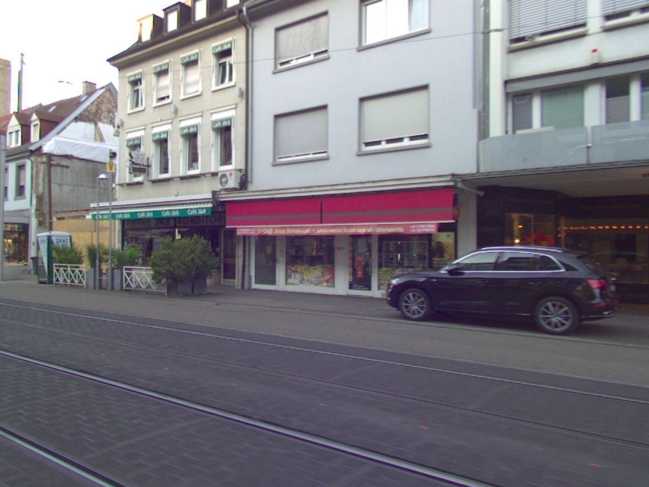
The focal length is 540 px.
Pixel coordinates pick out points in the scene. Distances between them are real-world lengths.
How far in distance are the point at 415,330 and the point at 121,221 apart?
59.5 ft

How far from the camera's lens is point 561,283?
11.2m

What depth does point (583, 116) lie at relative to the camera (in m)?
15.2

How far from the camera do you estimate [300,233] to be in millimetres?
17543

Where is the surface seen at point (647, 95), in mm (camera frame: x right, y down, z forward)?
(7804, -3525, 14494)

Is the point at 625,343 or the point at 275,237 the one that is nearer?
the point at 625,343

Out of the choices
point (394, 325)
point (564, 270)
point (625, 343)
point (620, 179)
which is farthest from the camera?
point (620, 179)

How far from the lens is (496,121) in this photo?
1579 cm

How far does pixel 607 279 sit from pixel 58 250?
66.3ft

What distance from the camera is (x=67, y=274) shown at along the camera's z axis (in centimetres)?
2103

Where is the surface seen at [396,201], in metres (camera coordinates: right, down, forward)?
(1.98, -1.16, 15.74)

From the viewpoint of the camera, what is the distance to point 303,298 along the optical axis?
57.7 ft

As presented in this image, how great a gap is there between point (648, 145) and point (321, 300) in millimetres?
9113

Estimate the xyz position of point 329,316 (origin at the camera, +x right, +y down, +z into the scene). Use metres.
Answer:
(0.10, 1.72, 13.38)

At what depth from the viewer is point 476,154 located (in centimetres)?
1605

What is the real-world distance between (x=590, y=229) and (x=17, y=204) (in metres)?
30.8

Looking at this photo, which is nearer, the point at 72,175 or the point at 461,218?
the point at 461,218

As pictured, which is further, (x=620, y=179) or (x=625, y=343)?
(x=620, y=179)

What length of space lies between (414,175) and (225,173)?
756cm

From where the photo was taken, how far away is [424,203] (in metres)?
15.3

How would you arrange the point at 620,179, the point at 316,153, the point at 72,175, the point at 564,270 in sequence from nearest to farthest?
the point at 564,270 → the point at 620,179 → the point at 316,153 → the point at 72,175

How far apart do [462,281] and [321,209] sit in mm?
6028

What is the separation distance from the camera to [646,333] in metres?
11.6
